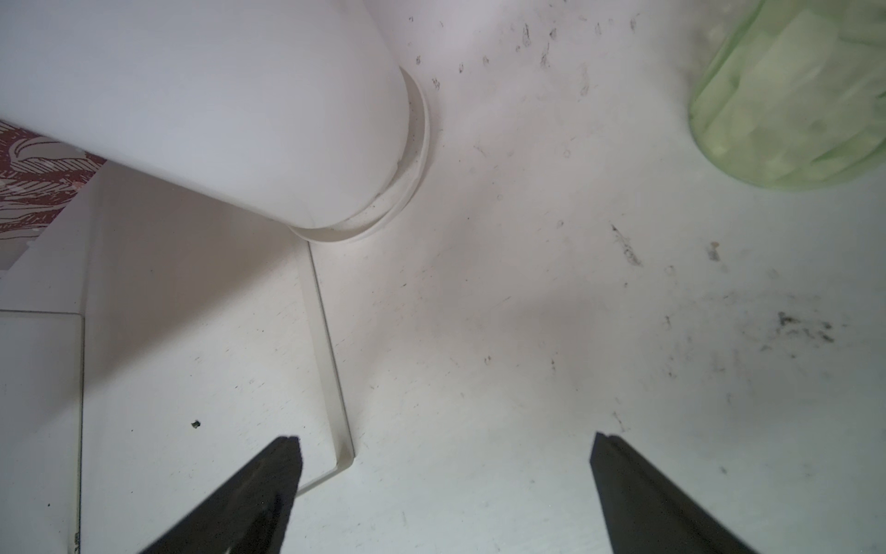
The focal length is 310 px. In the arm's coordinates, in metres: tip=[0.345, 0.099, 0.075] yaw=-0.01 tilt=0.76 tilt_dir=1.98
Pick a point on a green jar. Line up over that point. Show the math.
Green jar: at (789, 99)
Where the gripper would land: (494, 411)
Gap right in the picture: about 0.111 m
Gap up in the picture: about 0.104 m
Picture right, in the arm's axes = (cos(yaw), sin(yaw)) = (cos(-0.01), sin(-0.01)) = (1.000, -0.010)
Picture up, in the arm's axes = (-sin(yaw), cos(yaw)) = (0.010, 1.000)
Move = gap right * picture right + gap up * picture up = 0.111 * (1.000, -0.010) + 0.104 * (0.010, 1.000) = (0.112, 0.103) m
Goal = tip + move = (0.345, 0.099) + (0.112, 0.103) = (0.457, 0.202) m
Length of the move = sqrt(0.112^2 + 0.103^2) = 0.152 m
Lined up to begin with (within 0.02 m)? 0.152 >= 0.02, so no
